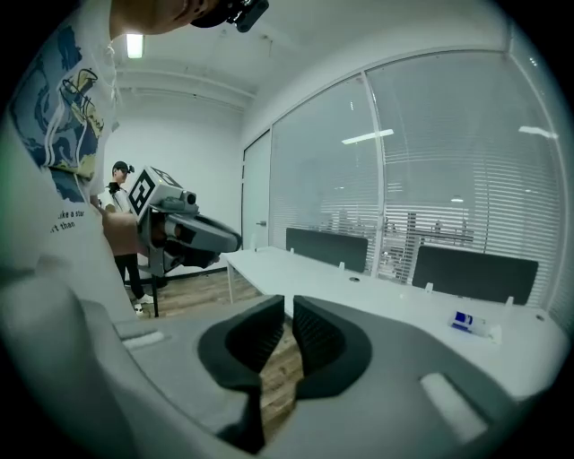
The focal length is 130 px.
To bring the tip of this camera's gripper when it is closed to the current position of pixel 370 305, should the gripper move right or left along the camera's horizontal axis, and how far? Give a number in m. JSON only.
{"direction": "right", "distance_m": 0.382}

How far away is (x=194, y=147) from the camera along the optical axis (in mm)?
2018

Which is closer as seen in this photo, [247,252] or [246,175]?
[247,252]

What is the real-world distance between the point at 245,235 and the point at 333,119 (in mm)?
2138

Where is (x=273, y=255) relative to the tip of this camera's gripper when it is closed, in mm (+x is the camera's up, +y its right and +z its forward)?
(-215, -122, 1165)

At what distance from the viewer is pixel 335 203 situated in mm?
1009

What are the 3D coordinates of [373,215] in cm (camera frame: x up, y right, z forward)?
(7.4, 56.1, 79.7)

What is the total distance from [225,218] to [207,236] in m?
2.548

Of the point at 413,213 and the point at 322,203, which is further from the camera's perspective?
the point at 322,203

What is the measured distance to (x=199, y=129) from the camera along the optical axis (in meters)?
2.031

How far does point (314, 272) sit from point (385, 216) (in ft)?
1.936

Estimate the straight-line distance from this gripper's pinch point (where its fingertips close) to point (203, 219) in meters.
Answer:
0.176

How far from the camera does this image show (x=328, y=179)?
3.452 ft

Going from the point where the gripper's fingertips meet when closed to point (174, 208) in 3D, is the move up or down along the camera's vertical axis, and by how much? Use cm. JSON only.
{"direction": "up", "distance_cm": 7.8}

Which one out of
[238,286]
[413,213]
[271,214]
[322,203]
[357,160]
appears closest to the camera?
[413,213]

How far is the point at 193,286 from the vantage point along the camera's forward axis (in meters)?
1.783

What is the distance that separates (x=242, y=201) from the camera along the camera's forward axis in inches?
97.23

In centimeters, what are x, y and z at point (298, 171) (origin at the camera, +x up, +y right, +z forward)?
(56.0, 10.8, 131.3)

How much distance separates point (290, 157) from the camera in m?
1.406

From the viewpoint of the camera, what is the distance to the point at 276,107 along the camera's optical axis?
164.2cm

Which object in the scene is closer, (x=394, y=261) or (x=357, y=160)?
(x=394, y=261)

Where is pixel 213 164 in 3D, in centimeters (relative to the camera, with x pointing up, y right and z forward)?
(119.5, -142.3, 226.8)

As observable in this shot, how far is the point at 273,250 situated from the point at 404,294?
3.846ft

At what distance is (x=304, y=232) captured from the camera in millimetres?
1209

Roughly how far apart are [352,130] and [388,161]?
0.392 meters

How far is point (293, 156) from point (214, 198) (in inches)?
68.26

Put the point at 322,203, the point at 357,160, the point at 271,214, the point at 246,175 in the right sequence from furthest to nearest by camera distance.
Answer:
the point at 246,175 > the point at 271,214 > the point at 322,203 > the point at 357,160
